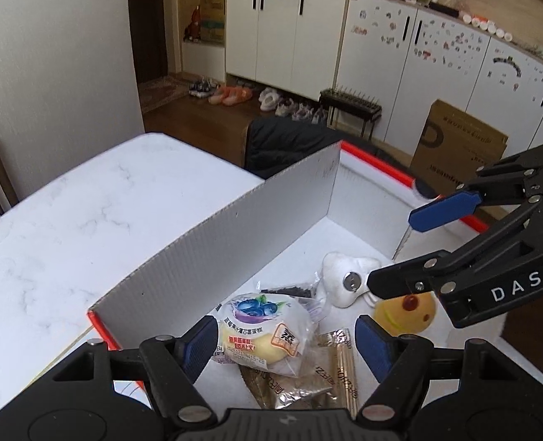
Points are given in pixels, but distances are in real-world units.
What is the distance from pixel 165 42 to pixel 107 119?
2.05 m

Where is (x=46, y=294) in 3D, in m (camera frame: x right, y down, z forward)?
(-0.261, 0.078, 0.284)

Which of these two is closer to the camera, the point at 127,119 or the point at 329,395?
the point at 329,395

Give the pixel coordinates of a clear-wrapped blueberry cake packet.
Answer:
(265, 332)

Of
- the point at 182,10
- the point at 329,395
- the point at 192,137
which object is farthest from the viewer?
the point at 182,10

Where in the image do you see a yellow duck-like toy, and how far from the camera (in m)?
(408,315), 0.220 m

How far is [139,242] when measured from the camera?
0.35 metres

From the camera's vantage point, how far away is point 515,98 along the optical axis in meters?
1.15

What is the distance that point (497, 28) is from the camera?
3.573 feet

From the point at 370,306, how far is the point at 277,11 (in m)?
2.12

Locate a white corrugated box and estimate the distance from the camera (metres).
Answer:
(224, 252), 0.257 metres

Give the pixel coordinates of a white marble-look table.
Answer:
(52, 240)

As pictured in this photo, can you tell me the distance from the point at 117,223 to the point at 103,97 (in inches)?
35.78

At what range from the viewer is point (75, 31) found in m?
0.76

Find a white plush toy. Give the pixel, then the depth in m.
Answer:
(345, 278), 0.281 m

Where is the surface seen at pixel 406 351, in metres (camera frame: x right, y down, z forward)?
(0.041, 0.040, 0.084)

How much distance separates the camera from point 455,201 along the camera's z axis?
0.20 metres

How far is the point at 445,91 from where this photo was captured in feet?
4.61

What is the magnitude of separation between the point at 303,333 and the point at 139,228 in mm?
252

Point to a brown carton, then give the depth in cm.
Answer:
(458,148), 137.9 cm

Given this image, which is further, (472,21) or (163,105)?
(163,105)

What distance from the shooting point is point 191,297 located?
0.25 metres

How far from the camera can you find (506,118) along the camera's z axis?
1234mm
